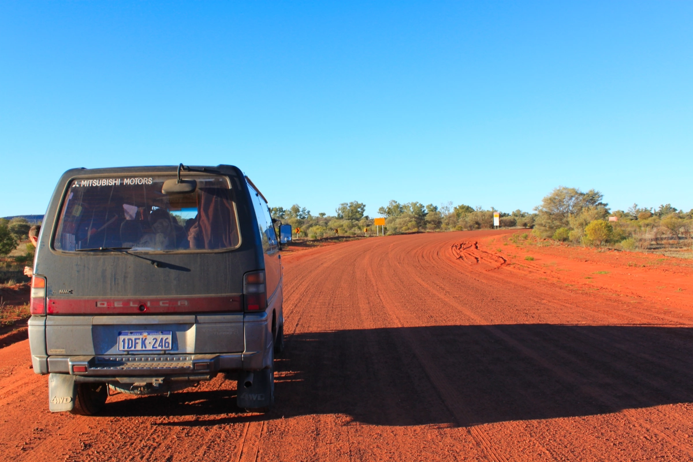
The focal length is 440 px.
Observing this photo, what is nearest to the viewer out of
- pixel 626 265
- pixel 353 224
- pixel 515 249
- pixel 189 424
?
pixel 189 424

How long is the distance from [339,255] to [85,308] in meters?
21.4

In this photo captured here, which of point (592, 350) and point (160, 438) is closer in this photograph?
point (160, 438)

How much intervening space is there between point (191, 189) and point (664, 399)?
16.0 ft

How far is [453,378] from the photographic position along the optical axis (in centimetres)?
505

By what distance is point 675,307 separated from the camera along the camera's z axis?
9.02 meters

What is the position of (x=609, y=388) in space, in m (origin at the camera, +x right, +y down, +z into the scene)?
(2.78, 1.66, 4.64)

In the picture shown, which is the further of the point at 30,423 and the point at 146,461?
the point at 30,423

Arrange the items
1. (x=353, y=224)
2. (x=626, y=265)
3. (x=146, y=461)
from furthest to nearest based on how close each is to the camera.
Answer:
(x=353, y=224) > (x=626, y=265) > (x=146, y=461)

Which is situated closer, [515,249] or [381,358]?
[381,358]

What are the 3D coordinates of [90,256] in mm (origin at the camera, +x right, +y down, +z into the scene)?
(-2078, 204, 3570)

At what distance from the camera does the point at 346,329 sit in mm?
7719

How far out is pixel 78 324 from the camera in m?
3.51

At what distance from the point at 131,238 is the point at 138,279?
0.38 metres

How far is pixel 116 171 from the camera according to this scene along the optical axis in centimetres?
381

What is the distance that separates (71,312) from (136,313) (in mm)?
516

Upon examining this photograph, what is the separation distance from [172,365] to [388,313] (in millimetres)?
6098

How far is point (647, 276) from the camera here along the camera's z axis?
13211 millimetres

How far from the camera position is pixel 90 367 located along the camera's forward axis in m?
3.48

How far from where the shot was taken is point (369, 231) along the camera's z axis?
6059 centimetres

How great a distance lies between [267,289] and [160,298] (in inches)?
36.2

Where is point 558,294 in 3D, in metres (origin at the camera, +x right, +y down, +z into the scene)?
(5.42, 1.62, 11.24)

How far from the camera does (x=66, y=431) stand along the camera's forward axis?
12.8 feet
